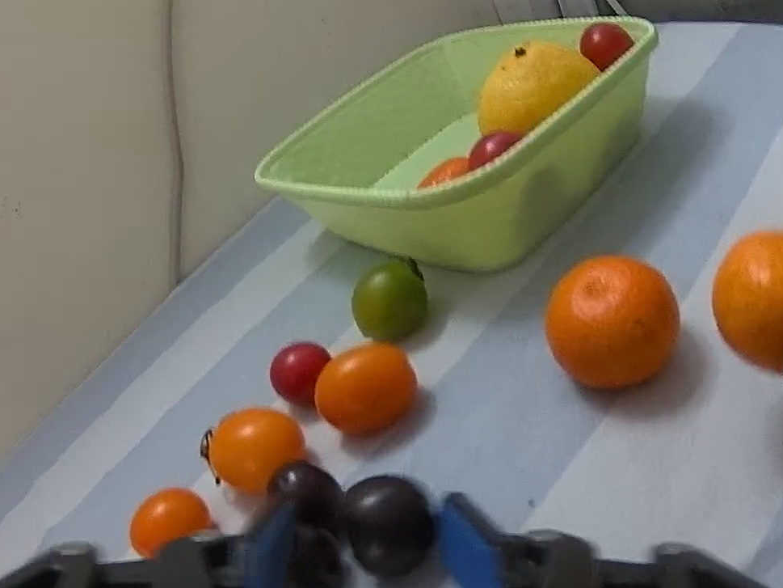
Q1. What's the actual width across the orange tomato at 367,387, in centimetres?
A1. 3.6 centimetres

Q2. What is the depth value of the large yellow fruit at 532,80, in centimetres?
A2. 23.7 centimetres

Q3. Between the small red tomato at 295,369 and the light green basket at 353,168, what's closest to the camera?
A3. the small red tomato

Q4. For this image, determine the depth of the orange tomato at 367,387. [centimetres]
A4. 20.1 centimetres

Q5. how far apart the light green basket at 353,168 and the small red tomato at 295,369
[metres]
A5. 0.168 metres

